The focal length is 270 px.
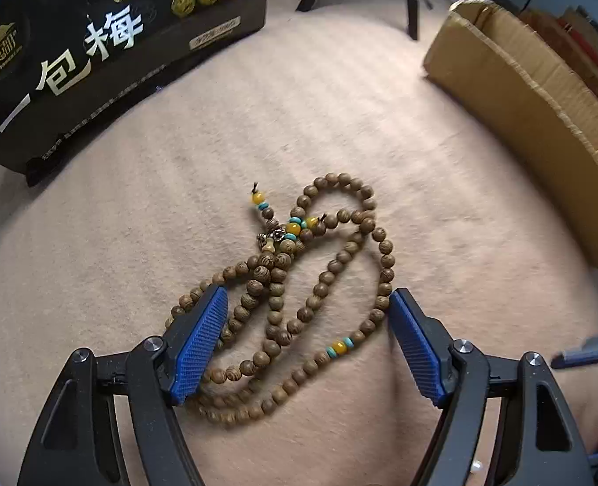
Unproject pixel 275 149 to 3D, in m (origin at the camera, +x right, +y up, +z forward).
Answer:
(-0.013, 0.050, 0.141)

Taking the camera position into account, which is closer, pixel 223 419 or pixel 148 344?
pixel 148 344

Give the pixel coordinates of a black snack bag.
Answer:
[97,39]

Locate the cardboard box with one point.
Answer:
[538,118]

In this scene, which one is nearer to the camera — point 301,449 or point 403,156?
point 301,449

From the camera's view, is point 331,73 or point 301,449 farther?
point 331,73

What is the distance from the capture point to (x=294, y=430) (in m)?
0.102

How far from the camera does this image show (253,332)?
0.374 ft

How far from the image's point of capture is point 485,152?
15.2 cm

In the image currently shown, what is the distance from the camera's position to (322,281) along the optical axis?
0.120 m

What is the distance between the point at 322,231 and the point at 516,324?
5.20 inches

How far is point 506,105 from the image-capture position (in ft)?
0.424

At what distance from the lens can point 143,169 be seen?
0.435 ft

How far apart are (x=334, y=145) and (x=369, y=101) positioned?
0.158ft

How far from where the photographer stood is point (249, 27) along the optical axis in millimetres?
166

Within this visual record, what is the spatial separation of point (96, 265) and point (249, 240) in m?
0.086

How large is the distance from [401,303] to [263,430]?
0.083 meters

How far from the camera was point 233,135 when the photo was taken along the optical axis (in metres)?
0.142

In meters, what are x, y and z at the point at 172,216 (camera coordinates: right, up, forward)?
(-0.064, 0.013, 0.126)
